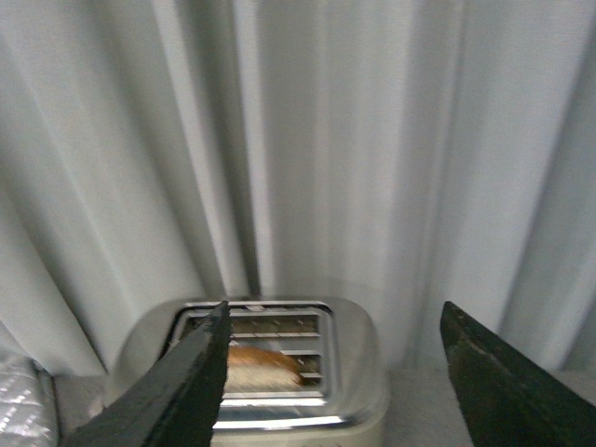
Q: I want to know how far the bread located at (260, 367) is from the camera. Answer in a sentence.
A: That's 30.4 centimeters.
Q: I'd like the distance from the camera to the toaster located at (359, 358). Tell me briefly.
A: Roughly 34.0 centimeters from the viewpoint.
Q: What's the depth of pixel (54, 270) in this frame? Tell me briefly.
A: Approximately 49.2 centimeters.
Q: What is the Euclidean distance between the bread located at (260, 367) and the toaster located at (359, 358)? Answer in a sentence.
A: My estimate is 9.5 centimeters.
Q: How do pixel (234, 351) and pixel (221, 196) compare, which is closer to the camera? Answer in a sentence.
A: Pixel (234, 351) sits closer.
Q: Find the distance between pixel (366, 275) and the camera. Tell me briefly.
A: Roughly 48.5 centimeters from the viewpoint.
